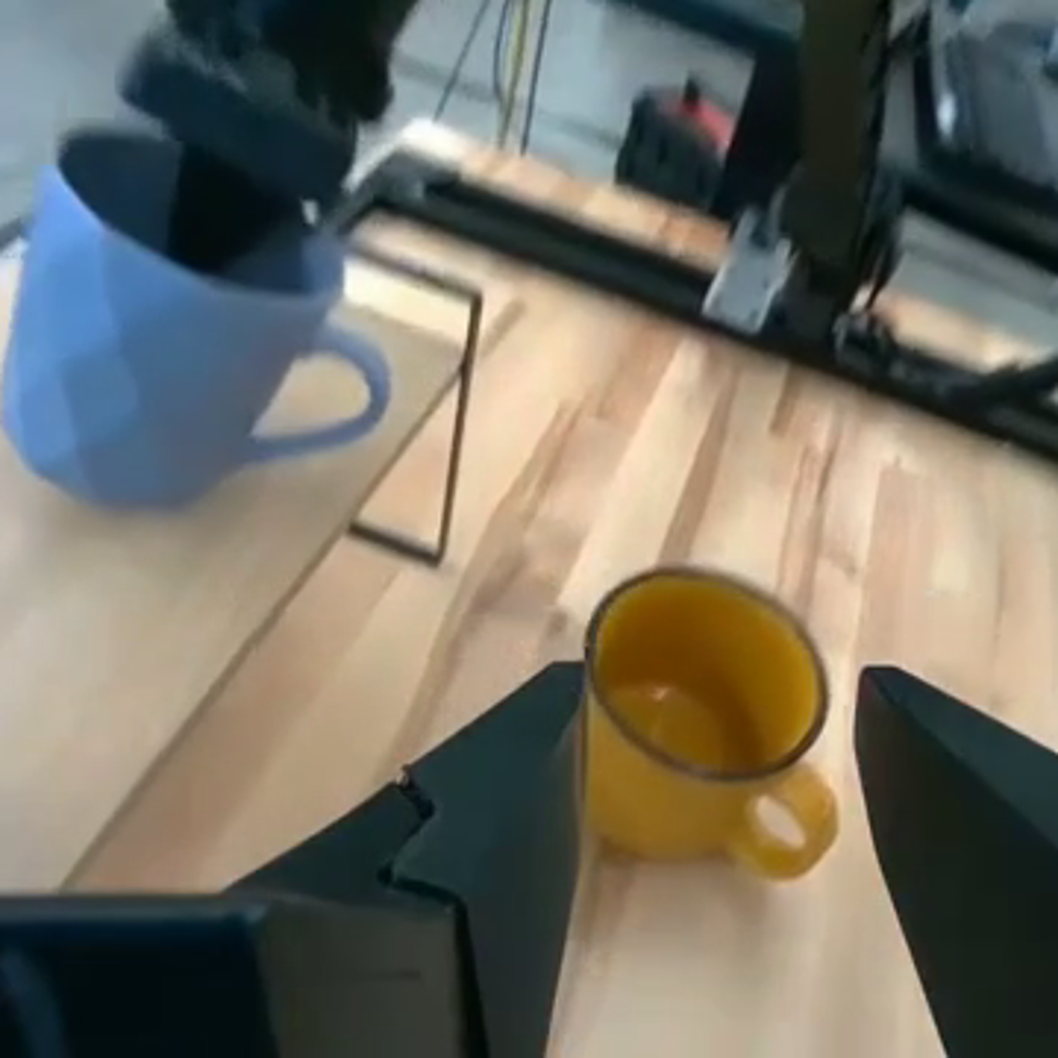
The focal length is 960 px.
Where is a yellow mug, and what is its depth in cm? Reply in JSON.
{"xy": [706, 686], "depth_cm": 51.1}
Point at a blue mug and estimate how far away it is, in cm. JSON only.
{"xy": [157, 348], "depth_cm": 26.7}
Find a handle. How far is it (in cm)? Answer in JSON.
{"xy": [780, 856], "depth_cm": 44.3}
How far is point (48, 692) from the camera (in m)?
0.293
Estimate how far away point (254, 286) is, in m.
0.299
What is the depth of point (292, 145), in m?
0.237
